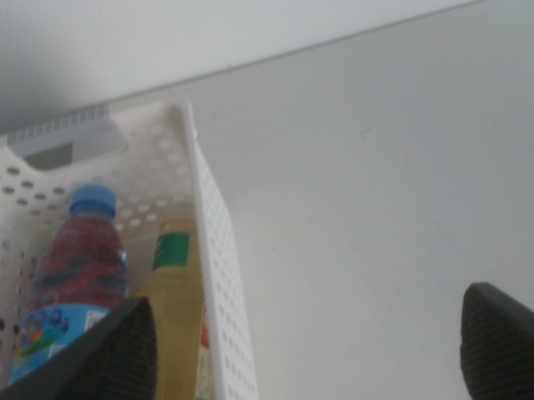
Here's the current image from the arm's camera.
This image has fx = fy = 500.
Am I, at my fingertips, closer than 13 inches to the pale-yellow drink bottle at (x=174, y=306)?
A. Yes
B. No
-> A
